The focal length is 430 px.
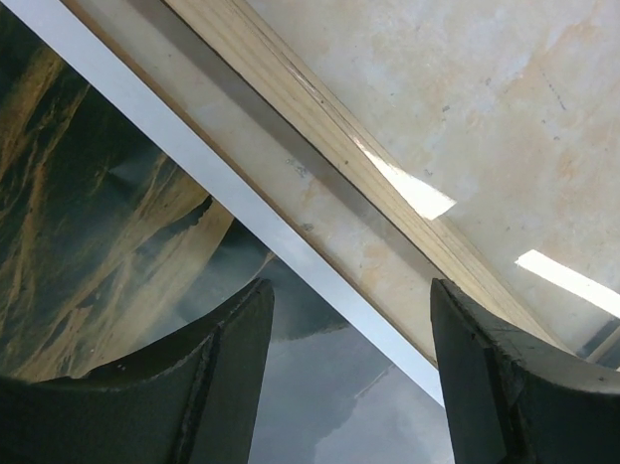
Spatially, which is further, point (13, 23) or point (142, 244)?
point (142, 244)

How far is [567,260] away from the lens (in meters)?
0.218

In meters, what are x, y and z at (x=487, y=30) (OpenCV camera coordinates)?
(0.074, -0.084, 0.172)

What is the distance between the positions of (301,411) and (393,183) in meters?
0.120

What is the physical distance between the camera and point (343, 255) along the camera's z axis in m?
0.194

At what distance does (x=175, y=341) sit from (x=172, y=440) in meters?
0.027

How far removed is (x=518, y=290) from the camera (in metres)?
0.219

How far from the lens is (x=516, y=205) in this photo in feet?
0.661

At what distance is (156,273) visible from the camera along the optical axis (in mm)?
178

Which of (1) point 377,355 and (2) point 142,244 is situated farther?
(1) point 377,355

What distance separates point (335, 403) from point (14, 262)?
15.1cm

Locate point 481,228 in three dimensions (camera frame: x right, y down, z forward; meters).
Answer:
(0.083, -0.002, 0.202)

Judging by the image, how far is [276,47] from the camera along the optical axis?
16.2 centimetres

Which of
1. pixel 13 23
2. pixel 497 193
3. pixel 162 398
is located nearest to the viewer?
pixel 162 398

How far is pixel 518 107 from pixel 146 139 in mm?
157

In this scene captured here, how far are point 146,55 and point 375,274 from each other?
128mm

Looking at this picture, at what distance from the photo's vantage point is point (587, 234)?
0.215 m

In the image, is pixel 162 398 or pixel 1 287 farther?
pixel 1 287

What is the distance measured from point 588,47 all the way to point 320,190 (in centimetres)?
13.8

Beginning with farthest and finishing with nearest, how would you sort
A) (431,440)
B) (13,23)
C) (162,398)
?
(431,440) > (13,23) > (162,398)

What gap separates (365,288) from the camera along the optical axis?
7.94 inches

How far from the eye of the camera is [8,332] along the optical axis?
17.6 centimetres

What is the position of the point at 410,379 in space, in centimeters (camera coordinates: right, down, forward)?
(5.2, 7.6, 21.8)
